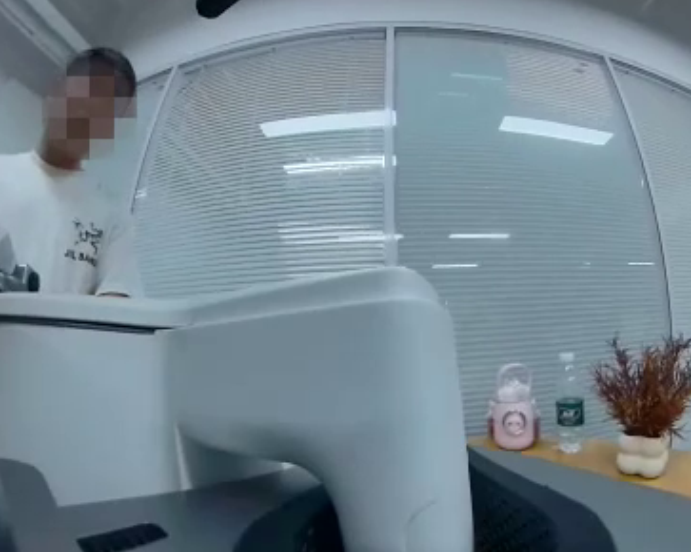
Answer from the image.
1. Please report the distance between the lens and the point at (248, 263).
0.964 m
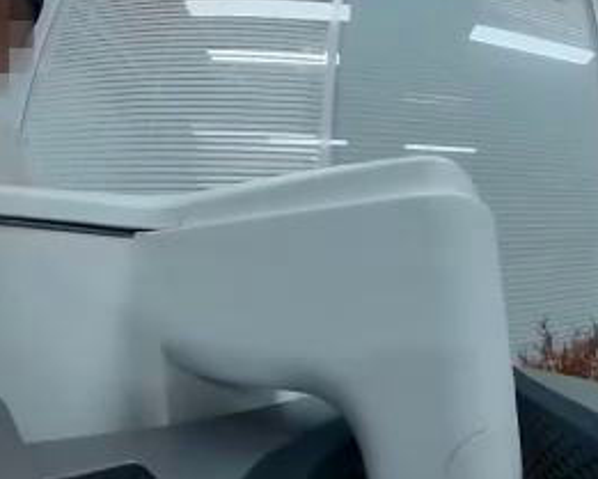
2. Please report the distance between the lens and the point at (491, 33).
0.943 m
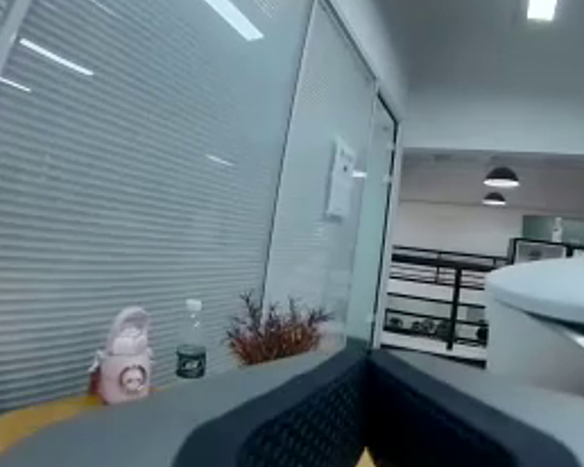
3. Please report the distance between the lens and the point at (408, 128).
3.384 m
